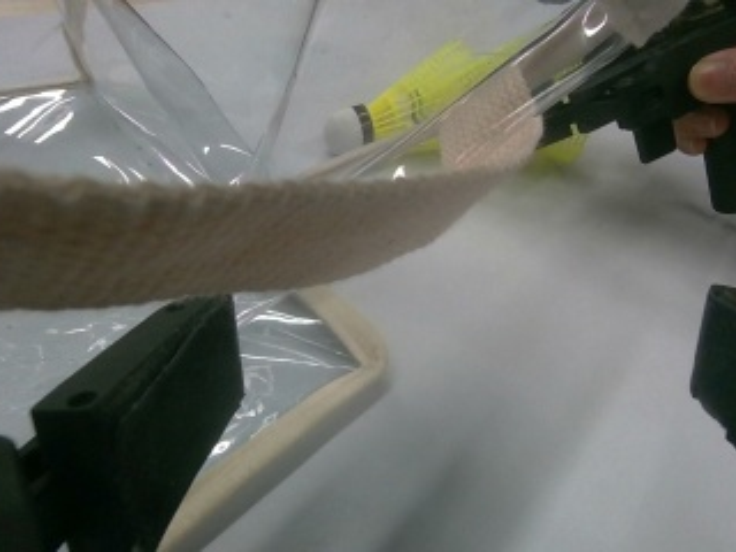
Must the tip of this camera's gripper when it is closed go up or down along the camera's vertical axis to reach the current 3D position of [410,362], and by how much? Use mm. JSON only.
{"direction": "down", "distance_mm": 23}

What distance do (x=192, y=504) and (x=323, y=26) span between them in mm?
367

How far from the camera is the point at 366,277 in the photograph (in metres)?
0.20

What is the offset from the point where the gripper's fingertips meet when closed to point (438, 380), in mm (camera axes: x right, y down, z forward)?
(4, 29, 59)

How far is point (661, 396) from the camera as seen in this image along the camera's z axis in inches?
6.89

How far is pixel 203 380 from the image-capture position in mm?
79

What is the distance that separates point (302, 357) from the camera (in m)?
0.17

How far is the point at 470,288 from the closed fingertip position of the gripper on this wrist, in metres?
0.10

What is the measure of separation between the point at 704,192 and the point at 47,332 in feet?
1.10

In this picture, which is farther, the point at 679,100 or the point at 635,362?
the point at 679,100

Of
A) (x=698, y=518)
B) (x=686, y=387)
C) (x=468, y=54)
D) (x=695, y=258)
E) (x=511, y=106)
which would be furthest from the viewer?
(x=468, y=54)

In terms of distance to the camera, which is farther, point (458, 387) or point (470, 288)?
point (470, 288)

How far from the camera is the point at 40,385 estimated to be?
0.15 meters

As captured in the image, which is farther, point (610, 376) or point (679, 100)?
point (679, 100)

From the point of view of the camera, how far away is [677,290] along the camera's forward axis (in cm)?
21.8

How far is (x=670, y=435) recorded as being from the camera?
0.538ft

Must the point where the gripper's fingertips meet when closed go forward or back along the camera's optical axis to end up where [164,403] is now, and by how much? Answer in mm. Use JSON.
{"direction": "back", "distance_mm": 43}

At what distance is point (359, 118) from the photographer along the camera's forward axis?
0.881 ft

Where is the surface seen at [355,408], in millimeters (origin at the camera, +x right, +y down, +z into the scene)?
(-4, 42, 159)

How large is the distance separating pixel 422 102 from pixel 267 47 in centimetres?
15.3

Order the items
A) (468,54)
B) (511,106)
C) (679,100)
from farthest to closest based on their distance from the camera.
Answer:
(468,54), (679,100), (511,106)

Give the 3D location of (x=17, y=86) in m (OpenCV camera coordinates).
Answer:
(-0.178, -0.097, 0.273)

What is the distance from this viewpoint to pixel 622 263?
0.23 meters

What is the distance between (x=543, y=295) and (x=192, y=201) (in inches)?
7.47

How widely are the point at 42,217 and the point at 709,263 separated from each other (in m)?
0.28

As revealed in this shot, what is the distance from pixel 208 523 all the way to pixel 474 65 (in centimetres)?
23.8

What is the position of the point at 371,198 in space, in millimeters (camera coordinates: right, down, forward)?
(1, -9, 56)
